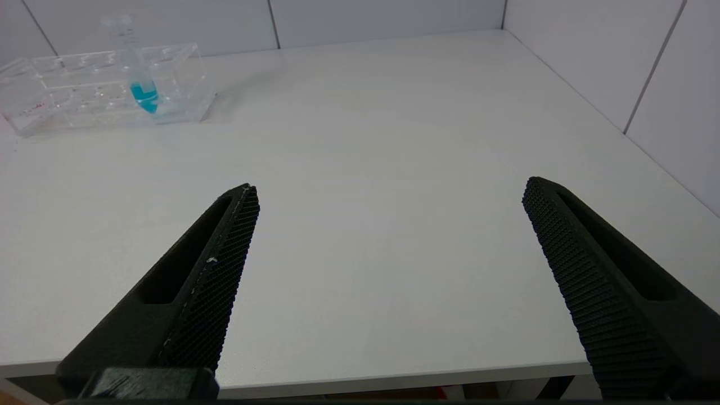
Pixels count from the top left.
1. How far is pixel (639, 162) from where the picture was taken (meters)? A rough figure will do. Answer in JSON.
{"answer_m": 0.36}
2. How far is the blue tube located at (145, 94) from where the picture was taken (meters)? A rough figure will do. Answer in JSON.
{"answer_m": 0.46}
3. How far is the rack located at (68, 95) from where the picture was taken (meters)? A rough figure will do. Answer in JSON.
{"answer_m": 0.49}
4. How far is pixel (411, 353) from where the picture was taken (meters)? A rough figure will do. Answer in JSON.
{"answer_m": 0.24}
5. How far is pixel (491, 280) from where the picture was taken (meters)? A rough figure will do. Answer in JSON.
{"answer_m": 0.27}
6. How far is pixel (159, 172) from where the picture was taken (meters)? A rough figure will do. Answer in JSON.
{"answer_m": 0.41}
